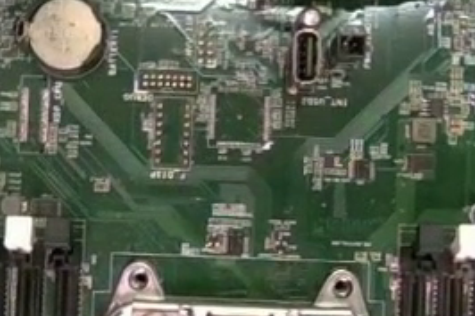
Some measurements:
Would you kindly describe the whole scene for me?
The photo looks closely at a green circuit board covered with small components, pin headers and printed white labels. A round silver coin cell sits near the top left, and a metal USB-type port stands near the top. Part of a metal bracket shows at the bottom, with dark slots with white latches on either side.

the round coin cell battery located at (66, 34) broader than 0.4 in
Yes.

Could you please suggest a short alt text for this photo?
Close-up of a green circuit board

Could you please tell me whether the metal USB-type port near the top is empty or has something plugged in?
The port is empty, with nothing plugged into it.

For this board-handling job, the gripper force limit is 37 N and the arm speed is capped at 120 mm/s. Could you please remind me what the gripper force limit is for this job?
The gripper force limit is 37 N.

